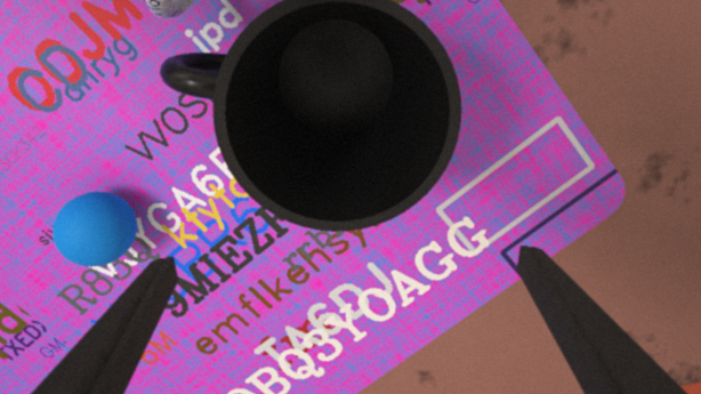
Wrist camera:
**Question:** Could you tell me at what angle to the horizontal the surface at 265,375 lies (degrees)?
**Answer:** 0

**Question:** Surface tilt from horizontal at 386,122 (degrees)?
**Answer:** 85

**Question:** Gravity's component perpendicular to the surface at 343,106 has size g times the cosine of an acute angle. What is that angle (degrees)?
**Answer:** 0

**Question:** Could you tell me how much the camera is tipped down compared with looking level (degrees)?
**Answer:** 67

